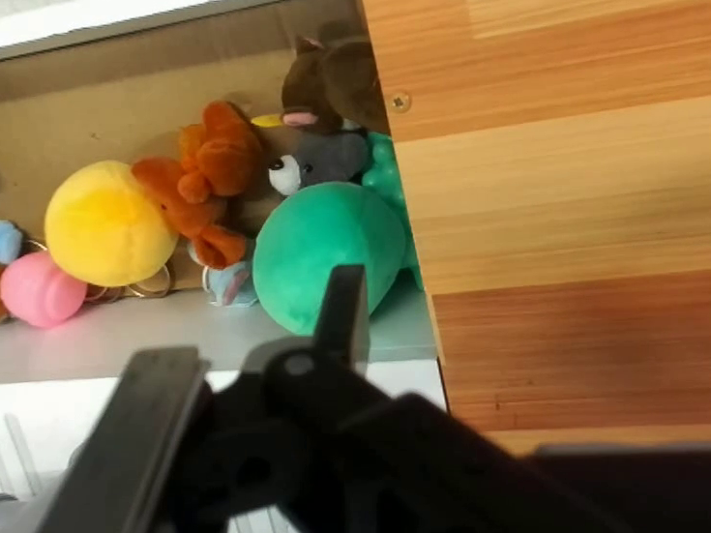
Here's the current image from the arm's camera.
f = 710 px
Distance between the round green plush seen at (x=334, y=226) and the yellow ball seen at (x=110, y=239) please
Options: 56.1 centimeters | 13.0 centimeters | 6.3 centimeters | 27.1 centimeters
13.0 centimeters
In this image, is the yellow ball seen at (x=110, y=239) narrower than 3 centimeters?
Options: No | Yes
No
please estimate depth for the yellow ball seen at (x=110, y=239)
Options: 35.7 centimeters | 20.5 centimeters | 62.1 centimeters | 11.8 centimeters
35.7 centimeters
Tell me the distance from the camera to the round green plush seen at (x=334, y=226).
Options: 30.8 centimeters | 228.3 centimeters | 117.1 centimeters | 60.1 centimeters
30.8 centimeters
